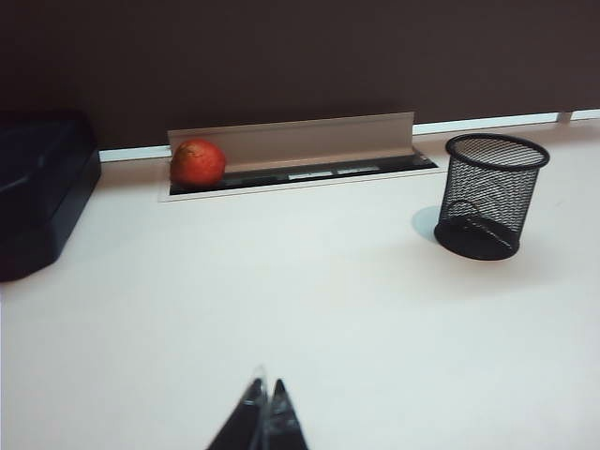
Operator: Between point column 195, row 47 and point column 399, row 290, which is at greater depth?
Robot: Point column 195, row 47.
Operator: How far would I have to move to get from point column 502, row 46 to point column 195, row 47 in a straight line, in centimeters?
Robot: 47 centimetres.
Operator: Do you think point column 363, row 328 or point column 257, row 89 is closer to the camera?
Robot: Point column 363, row 328.
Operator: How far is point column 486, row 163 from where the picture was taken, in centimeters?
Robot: 37 centimetres.
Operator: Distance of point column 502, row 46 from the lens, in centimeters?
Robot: 67 centimetres.
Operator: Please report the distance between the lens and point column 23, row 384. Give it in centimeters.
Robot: 30 centimetres.
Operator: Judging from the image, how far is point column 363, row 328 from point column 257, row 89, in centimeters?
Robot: 42 centimetres.
